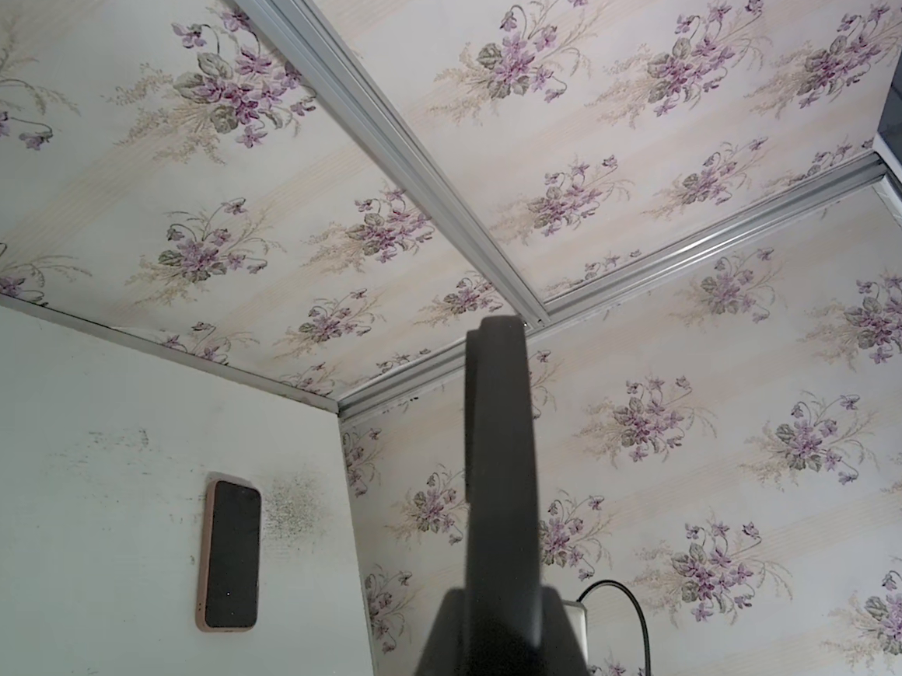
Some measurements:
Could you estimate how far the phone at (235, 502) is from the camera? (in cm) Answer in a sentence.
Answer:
Relative to the camera, the phone at (235, 502) sits at a depth of 62.2 cm.
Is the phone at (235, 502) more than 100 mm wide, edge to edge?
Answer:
No.
